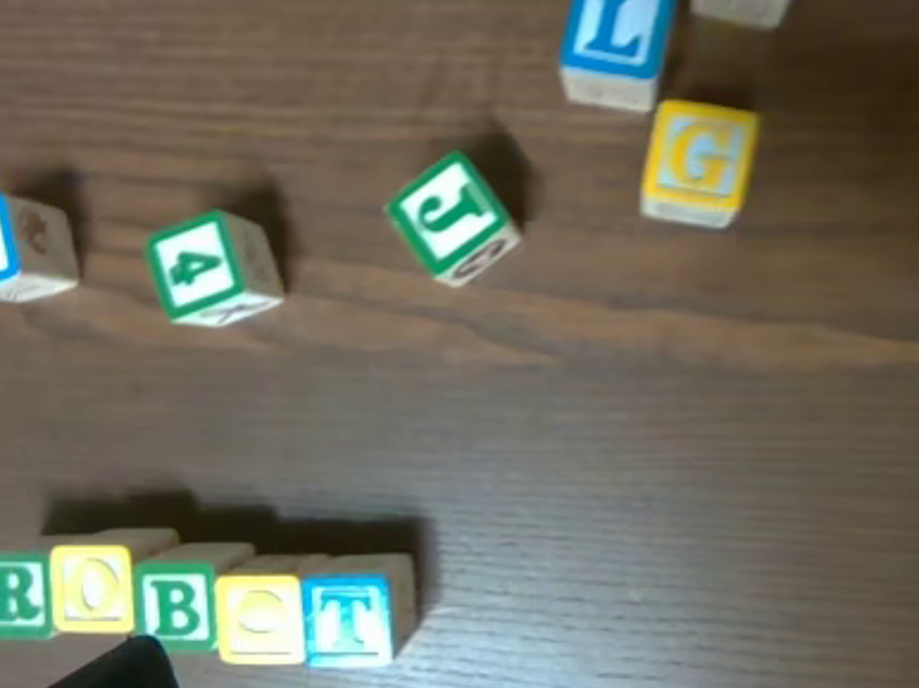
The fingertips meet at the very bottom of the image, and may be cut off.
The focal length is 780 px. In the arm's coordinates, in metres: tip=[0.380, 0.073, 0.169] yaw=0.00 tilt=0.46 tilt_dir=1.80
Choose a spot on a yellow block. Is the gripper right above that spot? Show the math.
Yellow block: pixel (260, 627)
Where the gripper would land: (602, 509)
Gap right in the image ≈ -0.111 m
Gap up in the image ≈ -0.038 m
Image right, in the arm's axes = (cos(yaw), sin(yaw)) = (cos(0.00), sin(0.00)) = (1.000, 0.000)
Image up, in the arm's axes = (-sin(yaw), cos(yaw)) = (0.000, 1.000)
Move = gap right × image right + gap up × image up = -0.111 × (1.000, 0.000) + (-0.038) × (0.000, 1.000) = (-0.111, -0.038) m
Target = tip + move = (0.380, 0.073) + (-0.111, -0.038) = (0.269, 0.035) m
Distance to move = √((-0.111)² + (-0.038)²) = 0.117 m
Lined up (within 0.02 m)? 0.117 ≥ 0.02, so no
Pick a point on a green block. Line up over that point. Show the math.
Green block: pixel (13, 593)
Where the gripper would land: (602, 509)
Gap right in the image ≈ -0.202 m
Gap up in the image ≈ -0.031 m
Image right, in the arm's axes = (cos(yaw), sin(yaw)) = (cos(0.00), sin(0.00)) = (1.000, 0.000)
Image up, in the arm's axes = (-sin(yaw), cos(yaw)) = (0.000, 1.000)
Move = gap right × image right + gap up × image up = -0.202 × (1.000, 0.000) + (-0.031) × (0.000, 1.000) = (-0.202, -0.031) m
Target = tip + move = (0.380, 0.073) + (-0.202, -0.031) = (0.178, 0.042) m
Distance to move = √((-0.202)² + (-0.031)²) = 0.204 m
Lined up to begin with (within 0.02 m)? 0.204 ≥ 0.02, so no
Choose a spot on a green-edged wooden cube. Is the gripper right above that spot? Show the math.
Green-edged wooden cube: pixel (446, 213)
Where the gripper would land: (602, 509)
Gap right in the image ≈ -0.049 m
Gap up in the image ≈ 0.097 m
Image right, in the arm's axes = (cos(yaw), sin(yaw)) = (cos(0.00), sin(0.00)) = (1.000, 0.000)
Image up, in the arm's axes = (-sin(yaw), cos(yaw)) = (0.000, 1.000)
Move = gap right × image right + gap up × image up = -0.049 × (1.000, 0.000) + 0.097 × (0.000, 1.000) = (-0.049, 0.097) m
Target = tip + move = (0.380, 0.073) + (-0.049, 0.097) = (0.331, 0.170) m
Distance to move = √((-0.049)² + 0.097²) = 0.109 m
Lined up (within 0.02 m)? 0.109 ≥ 0.02, so no
